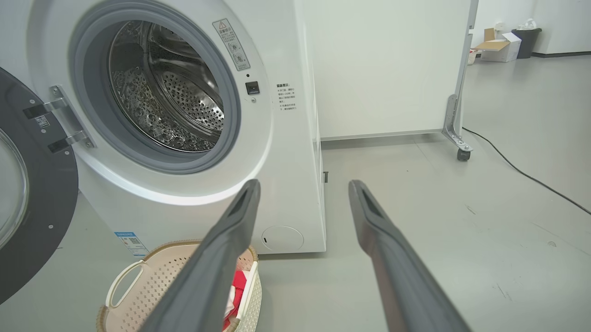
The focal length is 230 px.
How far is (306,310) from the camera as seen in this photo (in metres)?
0.514

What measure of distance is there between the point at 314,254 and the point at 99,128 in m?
0.592

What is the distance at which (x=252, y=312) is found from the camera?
433 mm

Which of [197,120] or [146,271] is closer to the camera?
[146,271]

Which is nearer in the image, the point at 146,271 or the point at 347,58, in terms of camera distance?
the point at 146,271

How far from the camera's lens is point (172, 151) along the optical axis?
21.67 inches

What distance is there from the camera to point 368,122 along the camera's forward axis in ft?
3.350

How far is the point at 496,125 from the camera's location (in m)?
1.108

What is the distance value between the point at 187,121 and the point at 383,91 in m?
0.785

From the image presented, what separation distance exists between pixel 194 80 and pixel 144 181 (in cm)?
38.9

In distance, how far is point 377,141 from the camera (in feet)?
3.816

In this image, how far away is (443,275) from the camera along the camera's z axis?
528 mm

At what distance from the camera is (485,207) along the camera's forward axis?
682 millimetres

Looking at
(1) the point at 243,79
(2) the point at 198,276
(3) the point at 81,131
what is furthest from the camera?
(3) the point at 81,131

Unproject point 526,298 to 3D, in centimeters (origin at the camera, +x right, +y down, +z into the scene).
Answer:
(49.0, 24.5, 44.9)

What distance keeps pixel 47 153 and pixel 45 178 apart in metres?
0.047

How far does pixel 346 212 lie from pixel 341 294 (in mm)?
294

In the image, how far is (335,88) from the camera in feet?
3.119

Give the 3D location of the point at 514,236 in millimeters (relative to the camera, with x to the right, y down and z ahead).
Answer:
(586, 143, 577)

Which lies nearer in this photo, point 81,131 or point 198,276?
point 198,276

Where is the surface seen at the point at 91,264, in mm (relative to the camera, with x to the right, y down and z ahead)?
(-680, 272, 727)

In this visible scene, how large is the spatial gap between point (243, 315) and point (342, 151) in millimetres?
913

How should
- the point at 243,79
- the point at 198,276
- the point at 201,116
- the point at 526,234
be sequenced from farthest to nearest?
the point at 201,116
the point at 526,234
the point at 243,79
the point at 198,276
